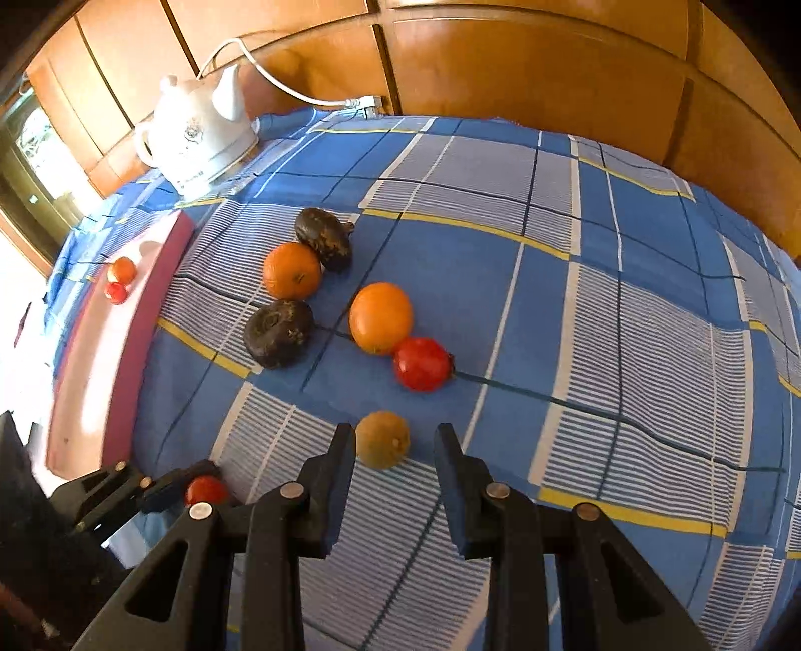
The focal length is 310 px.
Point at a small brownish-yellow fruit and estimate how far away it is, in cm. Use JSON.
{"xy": [383, 440], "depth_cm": 13.4}
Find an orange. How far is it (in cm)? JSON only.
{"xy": [381, 317], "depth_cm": 15.5}
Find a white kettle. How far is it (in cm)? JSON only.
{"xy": [201, 134], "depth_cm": 25.8}
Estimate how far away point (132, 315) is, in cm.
18.9
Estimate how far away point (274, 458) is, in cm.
15.4
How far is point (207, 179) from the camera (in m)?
0.31
